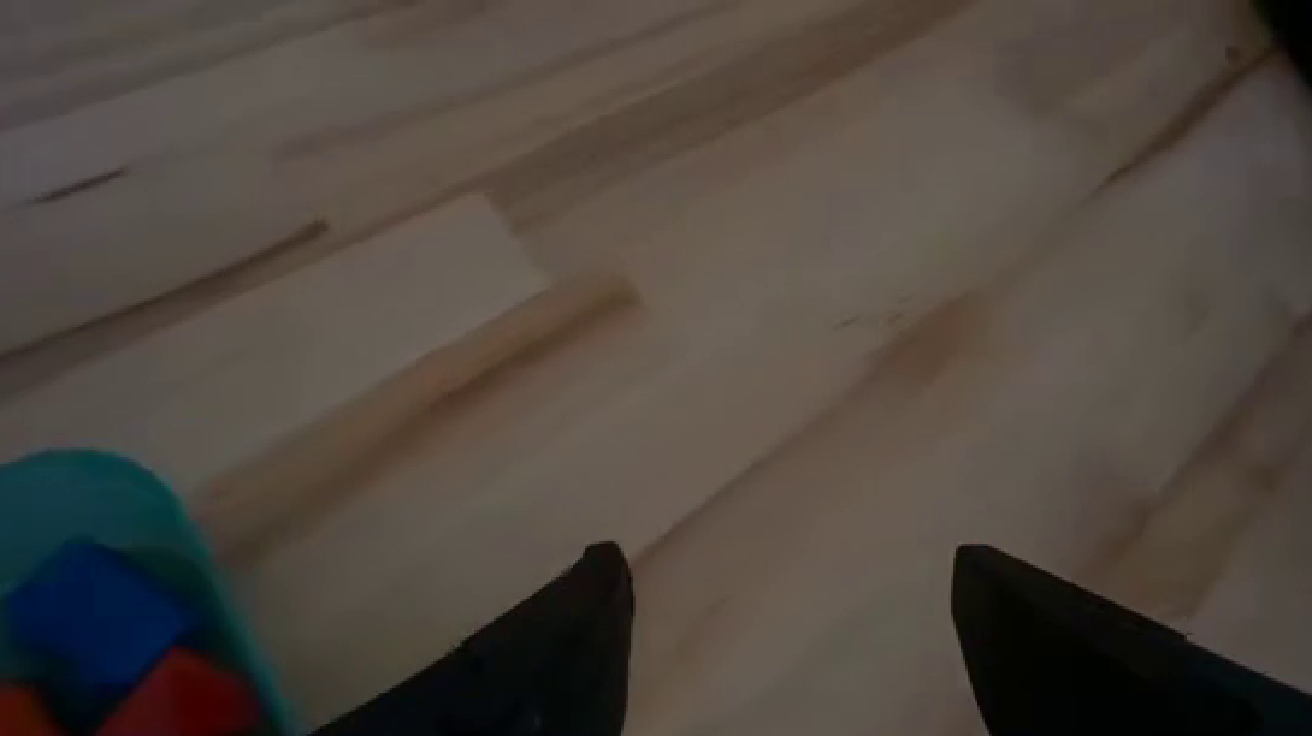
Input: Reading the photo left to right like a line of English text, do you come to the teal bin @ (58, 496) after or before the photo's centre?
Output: before
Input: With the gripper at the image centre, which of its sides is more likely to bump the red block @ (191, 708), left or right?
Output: left
